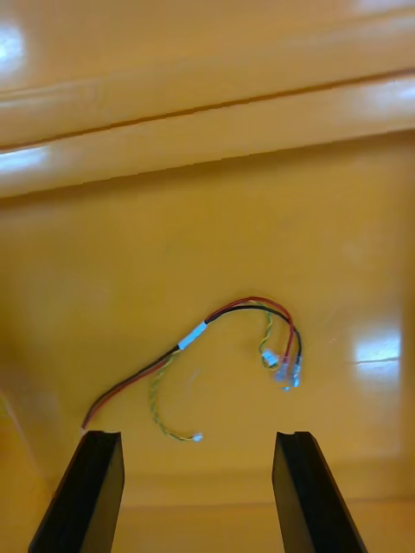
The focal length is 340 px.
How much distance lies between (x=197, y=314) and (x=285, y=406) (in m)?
0.09

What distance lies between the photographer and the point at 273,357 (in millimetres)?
213

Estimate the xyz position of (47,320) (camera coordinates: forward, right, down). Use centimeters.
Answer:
(21.3, -9.6, 2.8)

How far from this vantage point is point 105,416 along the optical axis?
244 millimetres

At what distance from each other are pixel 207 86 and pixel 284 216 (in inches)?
3.66

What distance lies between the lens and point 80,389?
23.5cm

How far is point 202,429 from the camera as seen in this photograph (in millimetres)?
244

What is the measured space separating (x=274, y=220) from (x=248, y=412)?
0.444ft

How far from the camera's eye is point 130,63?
0.507 feet

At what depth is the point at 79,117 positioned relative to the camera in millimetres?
106

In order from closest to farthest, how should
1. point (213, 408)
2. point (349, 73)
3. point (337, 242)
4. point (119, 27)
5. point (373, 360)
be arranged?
point (349, 73) < point (119, 27) < point (337, 242) < point (373, 360) < point (213, 408)

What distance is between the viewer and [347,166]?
0.17 metres

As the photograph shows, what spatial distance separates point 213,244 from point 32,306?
118mm

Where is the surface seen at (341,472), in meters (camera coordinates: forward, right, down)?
(0.256, 0.107, 0.149)

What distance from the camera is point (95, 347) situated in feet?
0.72

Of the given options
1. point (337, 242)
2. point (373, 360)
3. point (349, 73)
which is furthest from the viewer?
point (373, 360)

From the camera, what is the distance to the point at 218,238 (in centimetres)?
18.6

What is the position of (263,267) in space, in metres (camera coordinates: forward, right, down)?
(0.192, 0.035, -0.005)

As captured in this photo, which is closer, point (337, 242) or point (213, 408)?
point (337, 242)

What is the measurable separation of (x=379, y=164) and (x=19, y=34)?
0.18 meters

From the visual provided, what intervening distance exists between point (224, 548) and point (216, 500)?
32mm

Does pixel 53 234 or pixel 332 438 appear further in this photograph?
pixel 332 438
